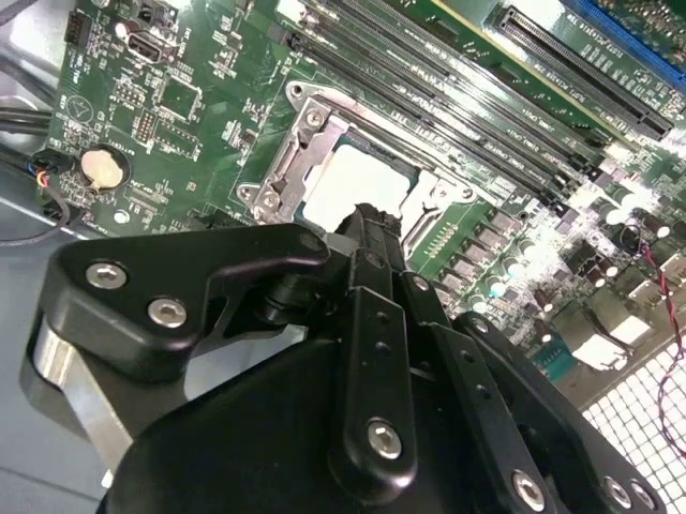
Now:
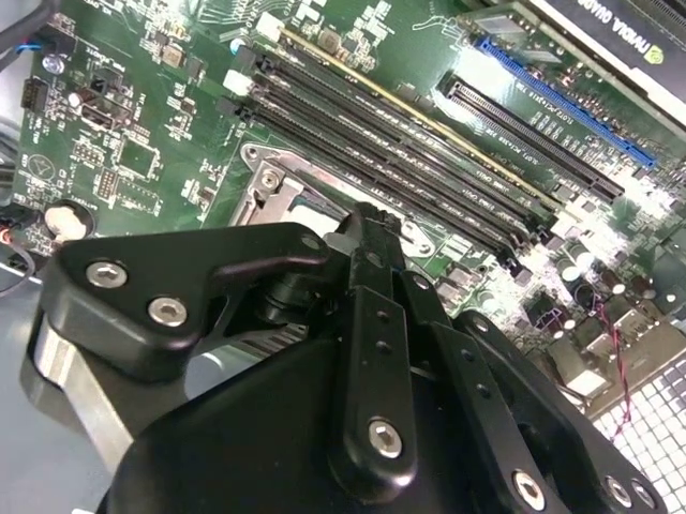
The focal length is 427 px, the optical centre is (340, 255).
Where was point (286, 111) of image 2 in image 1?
[334, 46]
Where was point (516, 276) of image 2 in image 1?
[561, 217]
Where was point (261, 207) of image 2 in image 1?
[304, 148]
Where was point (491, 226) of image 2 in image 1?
[535, 168]
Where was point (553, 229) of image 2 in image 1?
[601, 167]
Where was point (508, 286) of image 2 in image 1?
[549, 234]
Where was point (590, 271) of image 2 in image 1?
[631, 218]
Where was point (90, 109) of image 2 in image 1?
[138, 40]
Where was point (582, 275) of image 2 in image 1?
[623, 222]
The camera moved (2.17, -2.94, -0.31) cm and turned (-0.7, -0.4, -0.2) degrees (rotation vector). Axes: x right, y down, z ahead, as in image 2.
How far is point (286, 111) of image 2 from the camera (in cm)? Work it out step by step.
Same point in image 1: (334, 46)
Lens distortion: small
Without the rotation = (334, 46) rotated by (0.7, 0.4, 0.2) degrees = (338, 39)
Disparity in y = 39 - 111 = -72 px
Pixels from centre = 39 - 255 = -216 px
Depth = (focal length × move down - pixels from centre × move ahead) / disparity = (427 × (-2.94) - (-216) × (-0.31)) / (-72) = (-1255.38 - 66.96) / (-72) = -1322.34 / (-72) = 18.4 cm
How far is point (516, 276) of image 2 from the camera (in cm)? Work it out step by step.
Same point in image 1: (561, 217)
Lens distortion: small
Without the rotation = (561, 217) rotated by (0.7, 0.4, 0.2) degrees = (565, 212)
Disparity in y = 212 - 276 = -64 px
Pixels from centre = 212 - 255 = -43 px
Depth = (focal length × move down - pixels from centre × move ahead) / disparity = (427 × (-2.94) - (-43) × (-0.31)) / (-64) = (-1255.38 - 13.33) / (-64) = -1268.71 / (-64) = 19.8 cm
